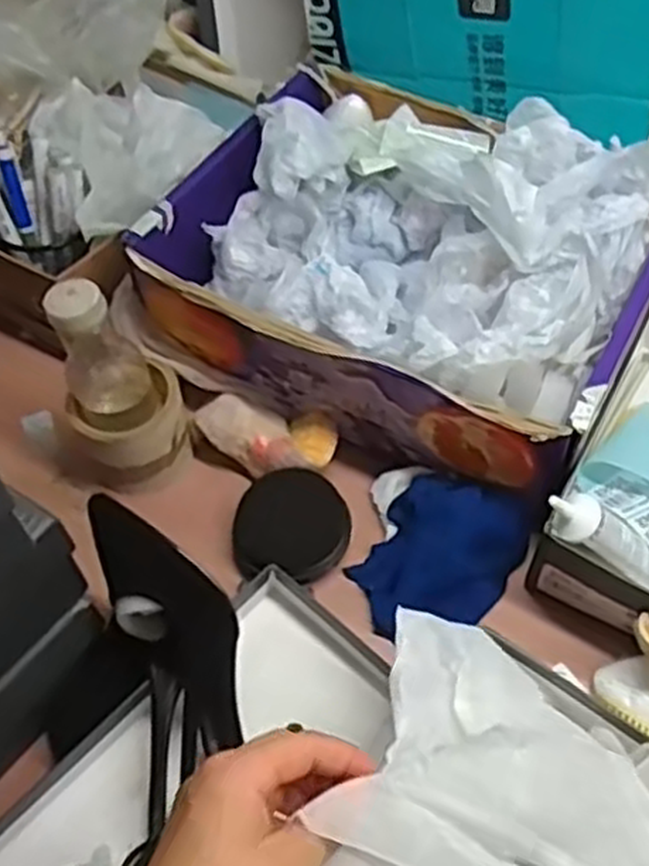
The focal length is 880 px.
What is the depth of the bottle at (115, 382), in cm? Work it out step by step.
Opposite edges: (94, 282), (116, 489)
True size ~ 16.3 cm
Size in the image = sqrt((116 - 94)**2 + (489 - 282)**2) = 208 px
Distance from the camera = focal length * true size / size in the image = 880 * 16.3 / 208 = 69.0 cm
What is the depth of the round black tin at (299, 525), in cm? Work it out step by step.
Opposite edges: (232, 525), (352, 525)
True size ~ 9.7 cm
Size in the image = 352 - 232 = 120 px
Distance from the camera = focal length * true size / size in the image = 880 * 9.7 / 120 = 71.1 cm
